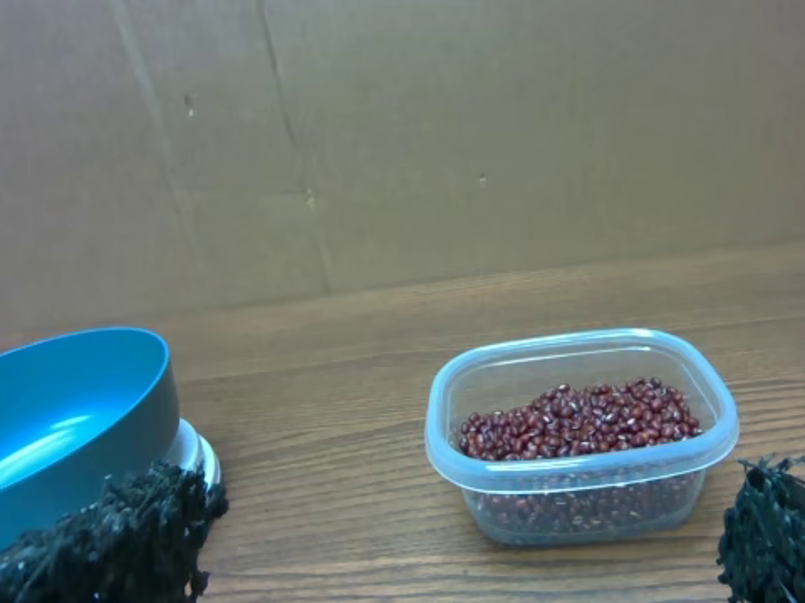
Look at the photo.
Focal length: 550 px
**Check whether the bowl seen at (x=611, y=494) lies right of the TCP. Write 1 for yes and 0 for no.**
1

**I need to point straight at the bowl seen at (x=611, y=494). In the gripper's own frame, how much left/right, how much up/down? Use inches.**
right 2.6 in, then down 4.9 in

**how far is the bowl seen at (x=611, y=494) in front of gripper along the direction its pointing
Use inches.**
5.1 in

